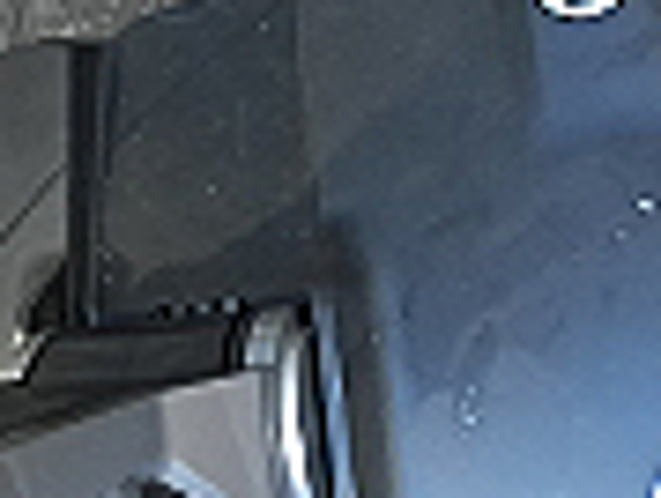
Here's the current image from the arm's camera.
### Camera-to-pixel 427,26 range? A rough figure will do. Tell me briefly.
Maybe 17 in.

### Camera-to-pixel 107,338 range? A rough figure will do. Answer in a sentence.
It's 14 in away.

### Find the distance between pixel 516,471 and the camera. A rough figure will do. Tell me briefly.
15 in.

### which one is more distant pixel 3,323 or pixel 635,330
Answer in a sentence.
Pixel 3,323 is further.

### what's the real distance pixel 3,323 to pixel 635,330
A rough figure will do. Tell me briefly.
Roughly 16 in.

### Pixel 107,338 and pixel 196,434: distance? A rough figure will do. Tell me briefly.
Somewhere around 5 in.

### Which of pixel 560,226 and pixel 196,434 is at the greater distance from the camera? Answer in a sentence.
That would be pixel 560,226.

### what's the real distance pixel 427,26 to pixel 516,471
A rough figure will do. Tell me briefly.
11 in

